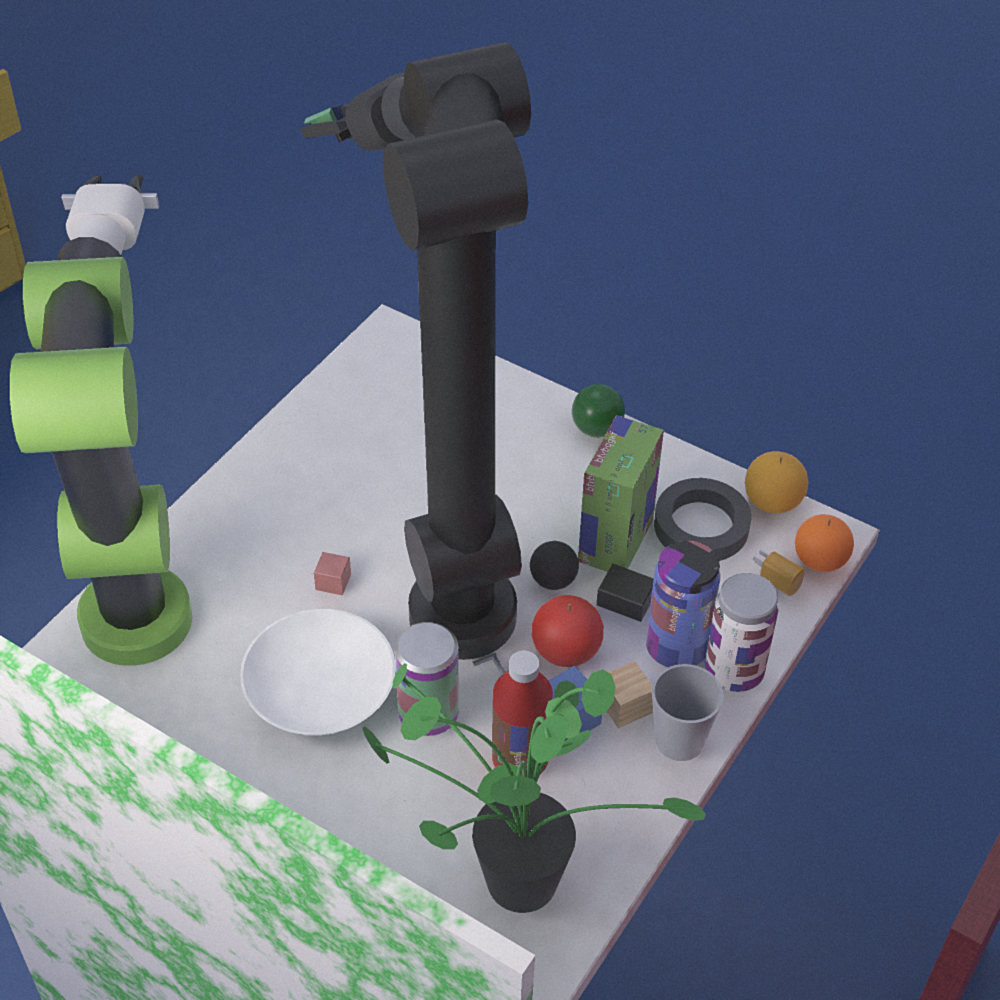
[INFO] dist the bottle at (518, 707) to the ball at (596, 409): 0.5 meters
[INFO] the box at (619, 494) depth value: 1.9 meters
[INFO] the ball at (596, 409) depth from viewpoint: 2.1 meters
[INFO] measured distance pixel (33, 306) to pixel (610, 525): 0.7 meters
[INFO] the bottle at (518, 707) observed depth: 1.7 meters
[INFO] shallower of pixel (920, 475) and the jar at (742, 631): The jar at (742, 631)
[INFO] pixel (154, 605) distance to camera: 1.9 meters
